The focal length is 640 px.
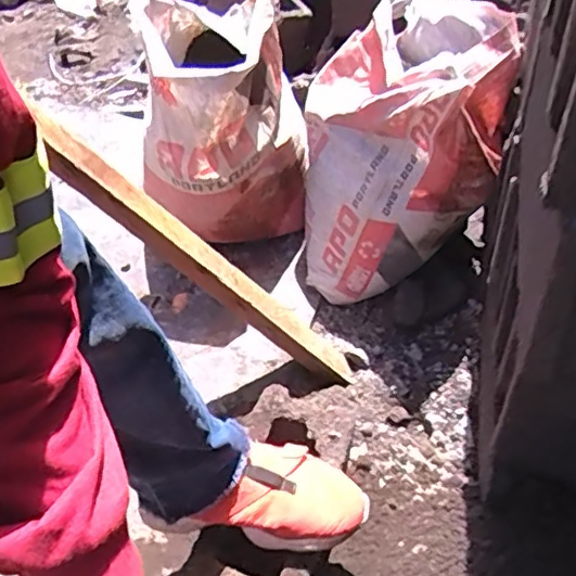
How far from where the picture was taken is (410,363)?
3.618 feet

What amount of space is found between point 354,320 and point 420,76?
43.3 centimetres

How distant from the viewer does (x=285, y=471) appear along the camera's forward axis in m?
0.702

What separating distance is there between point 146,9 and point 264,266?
1.631 ft

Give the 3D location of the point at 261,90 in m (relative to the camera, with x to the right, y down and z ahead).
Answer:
(-0.044, -0.333, 1.072)

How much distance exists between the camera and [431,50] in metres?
1.046

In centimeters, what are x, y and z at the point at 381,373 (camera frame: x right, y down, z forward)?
(15.8, 14.5, 107.9)

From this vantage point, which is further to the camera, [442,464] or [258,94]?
[258,94]

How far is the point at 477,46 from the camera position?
3.112 feet

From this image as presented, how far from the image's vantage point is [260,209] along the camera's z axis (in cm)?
119.2

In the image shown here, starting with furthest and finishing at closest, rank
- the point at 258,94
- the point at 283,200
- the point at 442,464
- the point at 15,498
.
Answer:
1. the point at 283,200
2. the point at 258,94
3. the point at 442,464
4. the point at 15,498

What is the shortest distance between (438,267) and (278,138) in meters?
0.364

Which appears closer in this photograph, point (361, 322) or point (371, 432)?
point (371, 432)

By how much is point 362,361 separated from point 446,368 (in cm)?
14.2

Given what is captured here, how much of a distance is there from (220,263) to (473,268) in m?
0.535

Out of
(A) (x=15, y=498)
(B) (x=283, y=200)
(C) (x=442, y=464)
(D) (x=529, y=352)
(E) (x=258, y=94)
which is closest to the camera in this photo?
(A) (x=15, y=498)

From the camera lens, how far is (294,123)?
1.174 m

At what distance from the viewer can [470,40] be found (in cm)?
98.8

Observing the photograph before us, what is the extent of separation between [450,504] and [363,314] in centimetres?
42.0

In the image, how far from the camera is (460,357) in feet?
3.589

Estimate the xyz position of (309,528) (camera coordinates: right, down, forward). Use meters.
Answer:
(0.023, 0.250, 0.662)

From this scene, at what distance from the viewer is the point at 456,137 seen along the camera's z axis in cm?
93.0

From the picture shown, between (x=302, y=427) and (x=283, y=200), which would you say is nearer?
(x=302, y=427)
